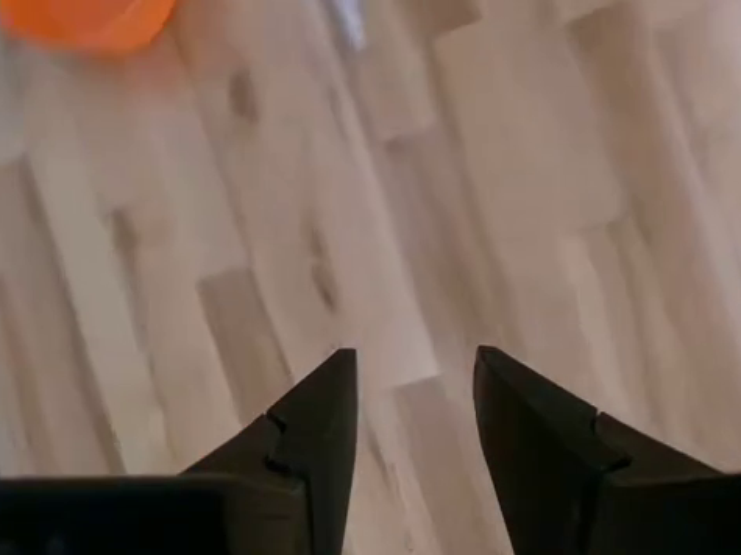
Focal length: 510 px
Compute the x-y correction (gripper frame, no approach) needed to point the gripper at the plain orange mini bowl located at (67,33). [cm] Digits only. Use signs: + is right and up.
[-19.2, 8.9]

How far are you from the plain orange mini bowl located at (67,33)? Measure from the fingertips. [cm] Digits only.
31.4

